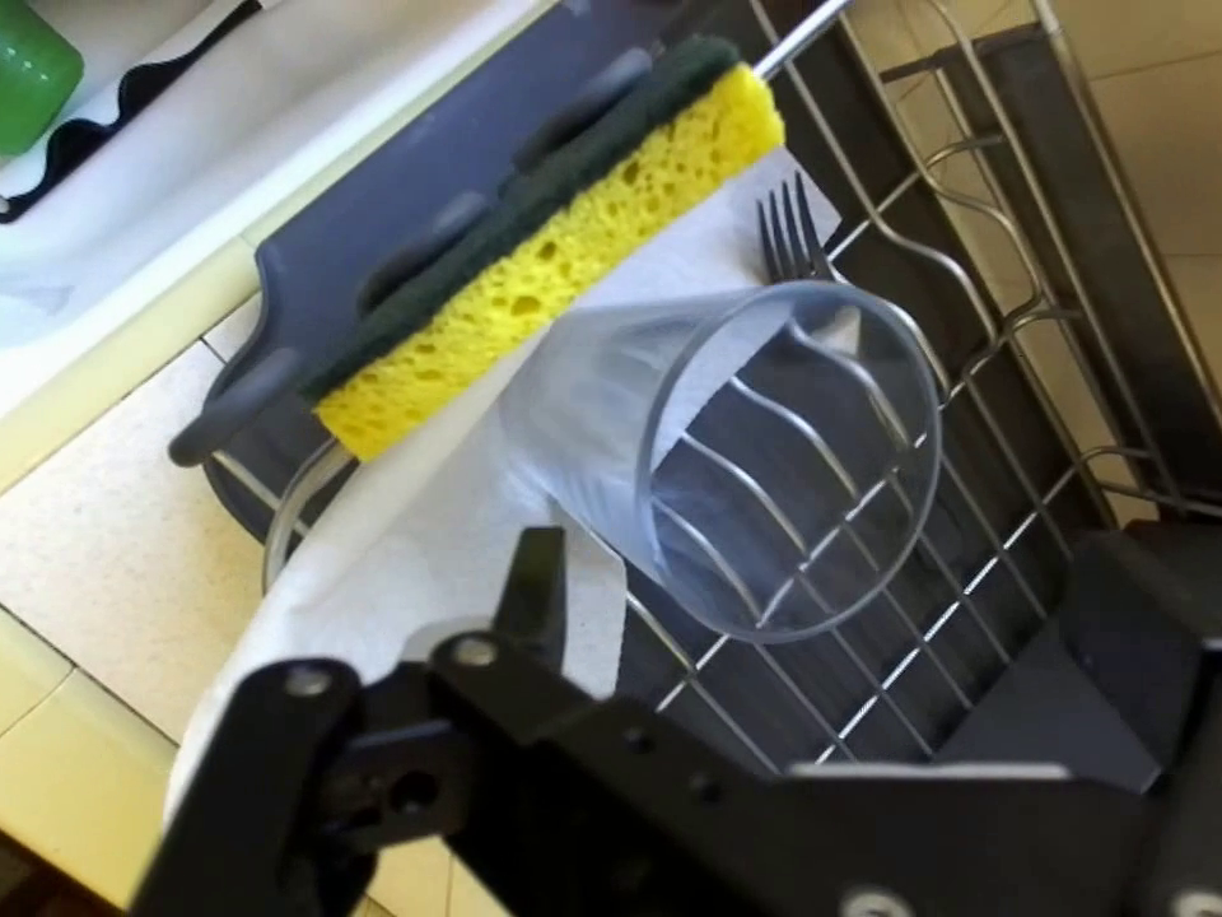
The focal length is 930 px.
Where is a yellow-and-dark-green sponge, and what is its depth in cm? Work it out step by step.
Pixel: (690, 125)
Endpoints: (317, 414), (752, 75)
Span in pixels = √((752 − 317)² + (414 − 75)²) = 551 px
Actual span ≈ 11.1 cm
Distance = focal length × actual span / span in pixels = 930 × 11.1 / 551 = 18.7 cm
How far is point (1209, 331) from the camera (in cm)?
52.3
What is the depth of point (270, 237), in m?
0.319
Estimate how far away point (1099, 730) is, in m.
0.412
